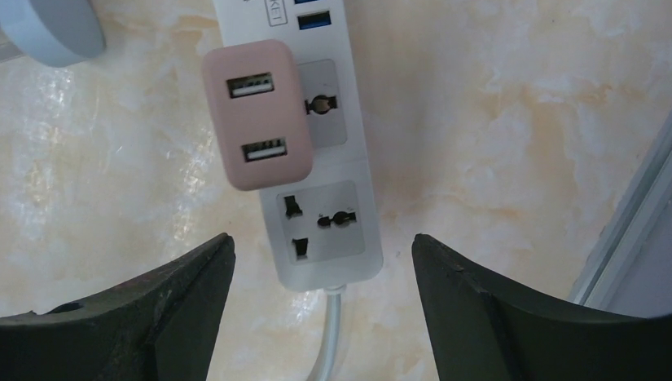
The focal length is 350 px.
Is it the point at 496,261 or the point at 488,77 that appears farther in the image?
the point at 496,261

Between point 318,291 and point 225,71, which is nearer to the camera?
point 225,71

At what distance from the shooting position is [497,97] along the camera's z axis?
177 millimetres

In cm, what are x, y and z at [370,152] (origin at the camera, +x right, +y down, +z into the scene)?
(1.7, -1.9, 17.9)

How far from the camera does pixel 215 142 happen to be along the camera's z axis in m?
0.174

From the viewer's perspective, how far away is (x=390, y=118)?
176 mm

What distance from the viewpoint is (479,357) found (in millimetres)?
84

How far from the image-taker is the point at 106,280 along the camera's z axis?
0.614 feet

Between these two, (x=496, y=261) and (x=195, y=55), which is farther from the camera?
(x=496, y=261)

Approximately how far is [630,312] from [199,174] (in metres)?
0.271

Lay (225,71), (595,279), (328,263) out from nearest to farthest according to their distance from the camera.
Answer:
(225,71), (328,263), (595,279)

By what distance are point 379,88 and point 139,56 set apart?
114mm

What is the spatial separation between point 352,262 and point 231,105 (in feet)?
0.301

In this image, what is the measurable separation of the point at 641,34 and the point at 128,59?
249 mm

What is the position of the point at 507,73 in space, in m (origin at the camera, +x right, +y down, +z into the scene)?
(0.085, -0.058, 0.174)

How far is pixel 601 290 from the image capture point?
20.8cm

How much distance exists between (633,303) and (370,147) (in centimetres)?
19.5

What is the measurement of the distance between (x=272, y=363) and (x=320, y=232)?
101 mm

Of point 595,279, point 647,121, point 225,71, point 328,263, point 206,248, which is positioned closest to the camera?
point 225,71

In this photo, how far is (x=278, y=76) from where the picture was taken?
9.6 centimetres

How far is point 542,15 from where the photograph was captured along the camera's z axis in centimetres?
16.9

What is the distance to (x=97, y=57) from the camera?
0.530 feet

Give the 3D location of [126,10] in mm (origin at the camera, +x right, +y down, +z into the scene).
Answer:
(-95, -82, 157)
